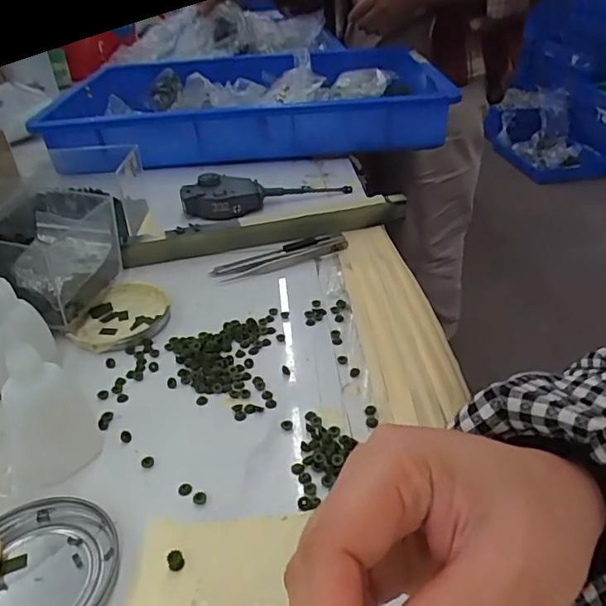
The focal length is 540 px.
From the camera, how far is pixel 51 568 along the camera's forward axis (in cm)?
26.0

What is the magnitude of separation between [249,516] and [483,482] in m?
0.153

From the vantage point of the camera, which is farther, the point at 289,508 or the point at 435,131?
the point at 435,131

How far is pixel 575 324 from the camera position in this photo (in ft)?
6.120

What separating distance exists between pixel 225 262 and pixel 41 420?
9.53 inches

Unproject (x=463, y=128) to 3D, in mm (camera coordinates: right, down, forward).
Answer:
(321, -349, 1075)

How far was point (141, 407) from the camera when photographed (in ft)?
1.144

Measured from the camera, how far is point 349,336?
1.314 feet

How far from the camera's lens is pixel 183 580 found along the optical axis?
0.253 meters

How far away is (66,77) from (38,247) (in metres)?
0.894

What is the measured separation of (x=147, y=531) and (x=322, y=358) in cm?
16.3

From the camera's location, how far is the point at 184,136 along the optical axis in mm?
669

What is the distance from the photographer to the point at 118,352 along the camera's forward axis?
0.395 m

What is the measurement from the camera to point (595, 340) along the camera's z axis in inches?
75.30

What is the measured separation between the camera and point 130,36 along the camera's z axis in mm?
1200

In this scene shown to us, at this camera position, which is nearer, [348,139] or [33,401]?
[33,401]

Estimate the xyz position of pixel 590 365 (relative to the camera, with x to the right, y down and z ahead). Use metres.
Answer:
(0.179, 0.039, 0.334)

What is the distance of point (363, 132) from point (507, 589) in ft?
1.980

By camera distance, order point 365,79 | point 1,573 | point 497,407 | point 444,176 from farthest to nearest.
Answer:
point 444,176 → point 365,79 → point 1,573 → point 497,407

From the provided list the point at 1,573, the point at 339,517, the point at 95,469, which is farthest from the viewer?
the point at 95,469

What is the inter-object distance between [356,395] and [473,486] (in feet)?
0.611

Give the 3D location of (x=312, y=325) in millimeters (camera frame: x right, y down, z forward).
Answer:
(7, 18, 414)

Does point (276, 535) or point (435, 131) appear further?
point (435, 131)
